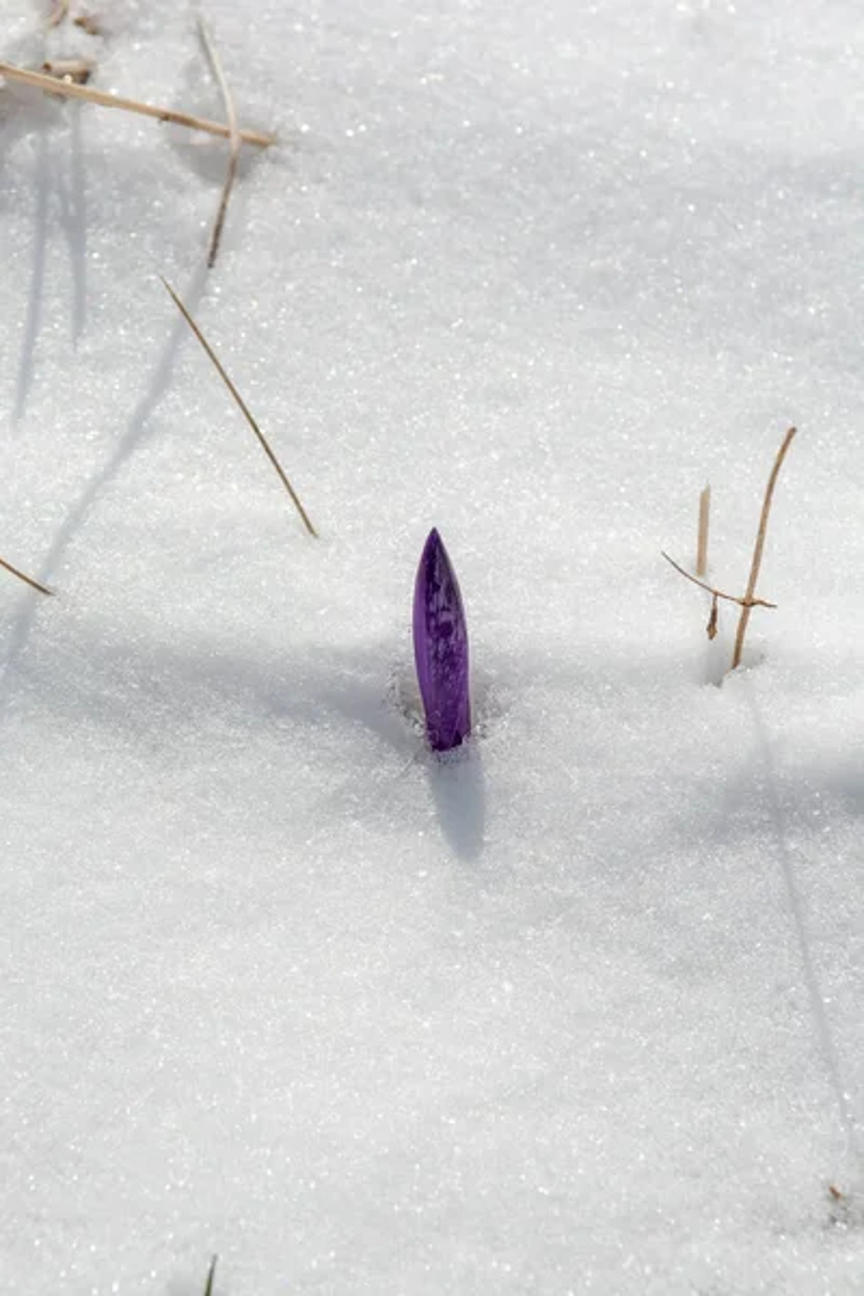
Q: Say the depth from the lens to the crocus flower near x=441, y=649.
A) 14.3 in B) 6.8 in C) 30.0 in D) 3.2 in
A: A
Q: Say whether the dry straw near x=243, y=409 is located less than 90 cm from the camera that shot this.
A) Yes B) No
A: A
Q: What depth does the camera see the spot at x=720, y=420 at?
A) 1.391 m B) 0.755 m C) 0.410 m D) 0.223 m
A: C
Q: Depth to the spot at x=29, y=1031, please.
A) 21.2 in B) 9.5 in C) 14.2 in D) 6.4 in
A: C
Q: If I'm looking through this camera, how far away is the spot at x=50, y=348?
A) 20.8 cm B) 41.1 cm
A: B
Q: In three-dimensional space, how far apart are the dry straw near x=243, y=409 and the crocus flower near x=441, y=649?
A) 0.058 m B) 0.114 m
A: A
